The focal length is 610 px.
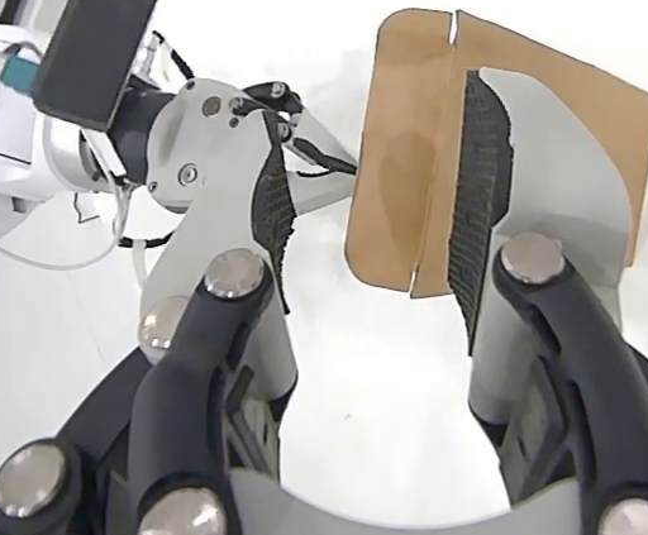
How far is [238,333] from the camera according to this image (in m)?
0.084

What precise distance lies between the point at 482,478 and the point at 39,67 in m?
0.288

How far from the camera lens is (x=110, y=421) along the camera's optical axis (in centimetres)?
8.6

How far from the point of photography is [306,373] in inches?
17.47

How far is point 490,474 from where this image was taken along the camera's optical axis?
13.29 inches

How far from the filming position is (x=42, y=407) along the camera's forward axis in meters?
2.581

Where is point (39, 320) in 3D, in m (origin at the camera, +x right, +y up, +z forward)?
(-1.101, -0.189, 2.636)

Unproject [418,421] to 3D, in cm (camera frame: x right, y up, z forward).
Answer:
(5.3, -8.9, 37.3)

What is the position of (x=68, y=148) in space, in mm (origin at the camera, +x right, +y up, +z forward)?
(-146, 68, 363)

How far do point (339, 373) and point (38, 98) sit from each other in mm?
249

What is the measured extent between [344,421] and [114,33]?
0.894 feet

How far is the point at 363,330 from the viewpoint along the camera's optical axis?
0.403 metres

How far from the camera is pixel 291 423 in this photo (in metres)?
0.457

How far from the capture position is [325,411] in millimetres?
431

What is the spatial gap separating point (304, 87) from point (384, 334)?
185 mm

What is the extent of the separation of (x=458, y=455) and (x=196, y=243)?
290 mm

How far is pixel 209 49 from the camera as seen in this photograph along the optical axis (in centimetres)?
53.2
